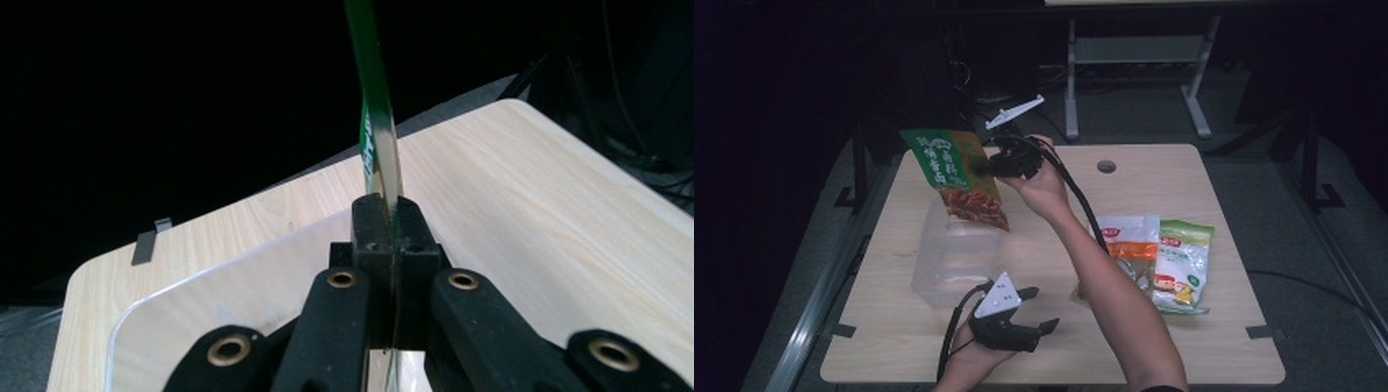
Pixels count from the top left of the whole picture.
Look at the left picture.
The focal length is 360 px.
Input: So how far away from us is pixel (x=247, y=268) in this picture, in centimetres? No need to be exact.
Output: 28
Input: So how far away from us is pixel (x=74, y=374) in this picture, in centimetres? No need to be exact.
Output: 32
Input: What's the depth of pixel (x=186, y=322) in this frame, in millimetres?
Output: 285
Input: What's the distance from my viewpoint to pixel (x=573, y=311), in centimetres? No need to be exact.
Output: 29
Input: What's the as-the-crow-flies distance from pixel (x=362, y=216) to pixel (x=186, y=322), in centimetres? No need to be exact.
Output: 25
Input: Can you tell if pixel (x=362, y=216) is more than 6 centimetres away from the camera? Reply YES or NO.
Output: YES
